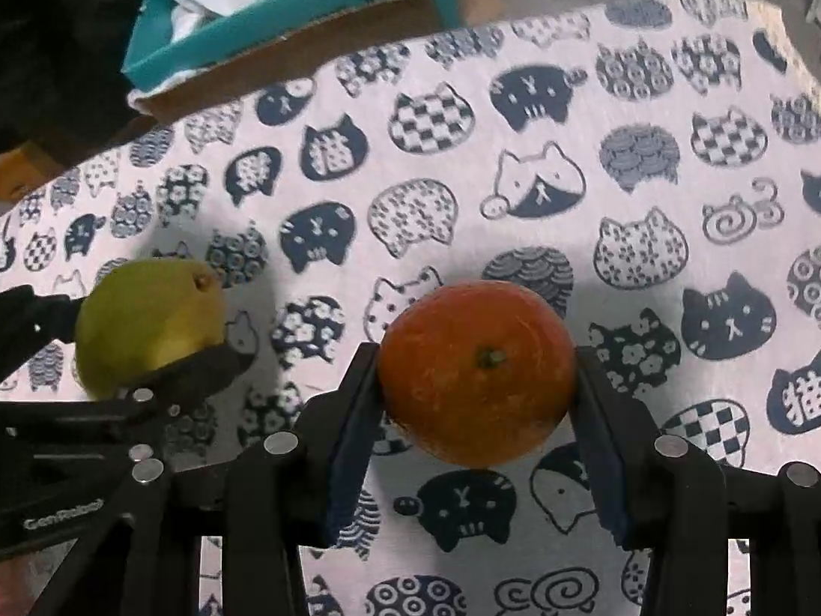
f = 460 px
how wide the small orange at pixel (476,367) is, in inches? 1.7
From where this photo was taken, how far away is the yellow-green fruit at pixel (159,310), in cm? 13.9
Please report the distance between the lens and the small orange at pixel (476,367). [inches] 3.6
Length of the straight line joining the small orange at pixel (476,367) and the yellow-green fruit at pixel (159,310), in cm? 12.5
